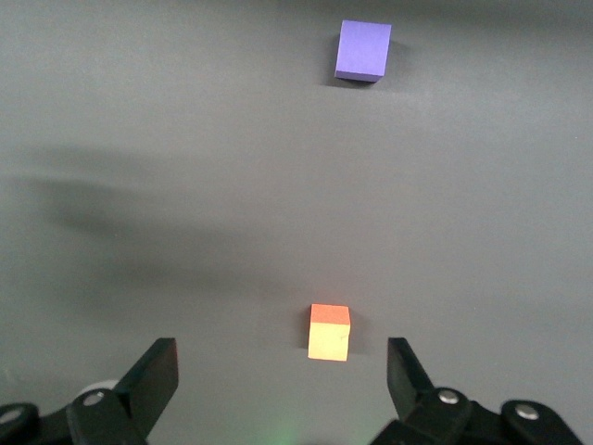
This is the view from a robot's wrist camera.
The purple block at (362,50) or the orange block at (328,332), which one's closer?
purple block

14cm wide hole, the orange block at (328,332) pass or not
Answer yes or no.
Yes.

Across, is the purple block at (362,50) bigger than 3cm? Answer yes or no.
Yes.

